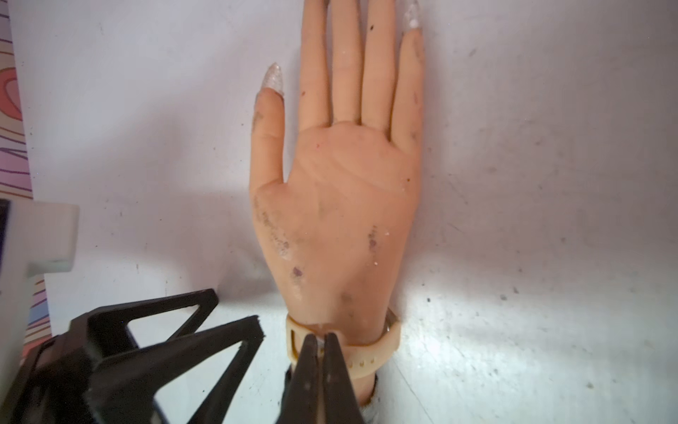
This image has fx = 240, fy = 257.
Pixel <517, 246> is how far from the camera? A rough figure will do.
~11 centimeters
Tell me the distance from the viewpoint to pixel <387, 207>. A rough figure will do.
~11 centimeters
how far away is pixel <374, 193> from pixel <430, 171>
A rough figure will do.
~4 centimeters
For this image, determine the depth of pixel <196, 341>. A rough figure will do.
~12 centimeters
